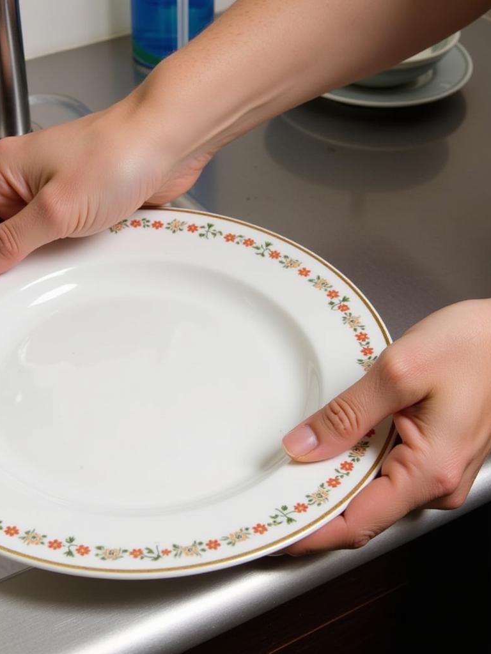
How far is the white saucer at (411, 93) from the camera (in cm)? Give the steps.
Edge pixels: (326, 99), (465, 47)
True span ≈ 16.4 cm
Span in pixels = √((465 - 326)² + (99 - 47)²) = 148 px
Focal length ≈ 880 px
Depth = focal length × true span / span in pixels = 880 × 16.4 / 148 = 97.5 cm
